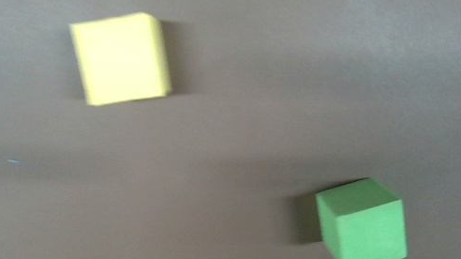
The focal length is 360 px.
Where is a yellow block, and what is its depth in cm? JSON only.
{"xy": [120, 51], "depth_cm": 28.2}
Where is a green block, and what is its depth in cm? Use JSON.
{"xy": [362, 218], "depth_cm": 32.0}
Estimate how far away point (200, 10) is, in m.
0.330
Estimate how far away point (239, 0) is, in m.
0.327
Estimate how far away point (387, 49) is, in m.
0.339
